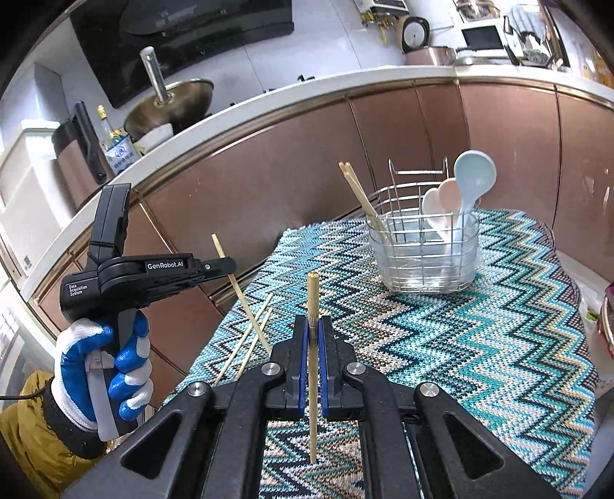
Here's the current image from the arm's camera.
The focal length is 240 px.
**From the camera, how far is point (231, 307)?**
About 618 mm

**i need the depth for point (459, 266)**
About 256 mm

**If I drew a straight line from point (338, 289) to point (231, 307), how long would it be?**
About 365 mm

